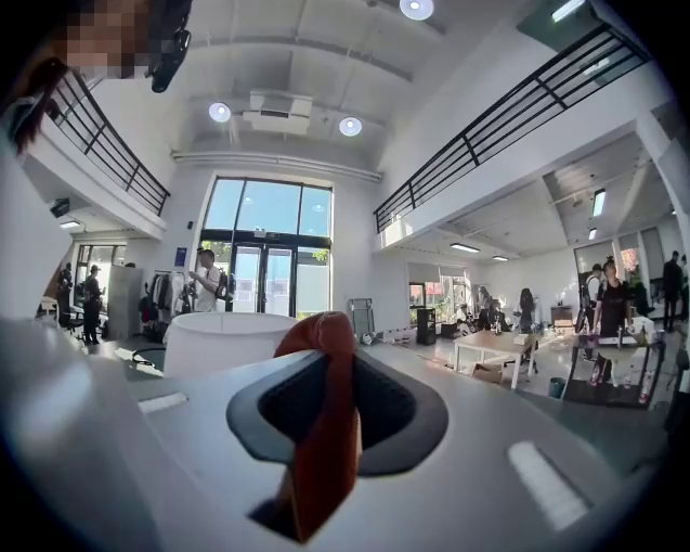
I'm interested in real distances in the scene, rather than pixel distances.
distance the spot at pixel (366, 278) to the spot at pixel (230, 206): 4.11 m
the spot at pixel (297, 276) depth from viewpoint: 3.95 m
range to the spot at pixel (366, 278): 4.20 m
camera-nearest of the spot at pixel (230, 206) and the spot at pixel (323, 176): the spot at pixel (230, 206)
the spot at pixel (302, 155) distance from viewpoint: 3.82 m
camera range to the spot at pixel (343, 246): 4.14 m
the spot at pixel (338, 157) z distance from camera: 4.17 m
